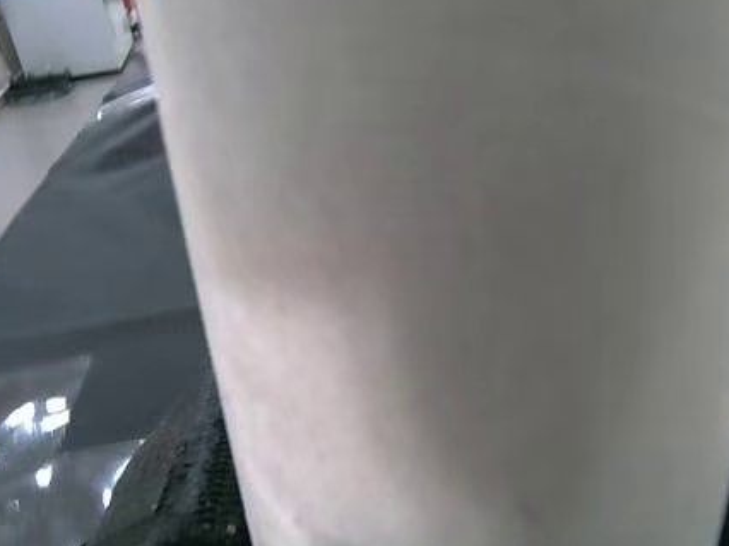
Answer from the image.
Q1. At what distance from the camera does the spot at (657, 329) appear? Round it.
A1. Roughly 2 in from the viewpoint.

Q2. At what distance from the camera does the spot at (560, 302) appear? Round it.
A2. Roughly 2 in from the viewpoint.

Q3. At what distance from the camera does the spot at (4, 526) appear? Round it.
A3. Roughly 8 in from the viewpoint.

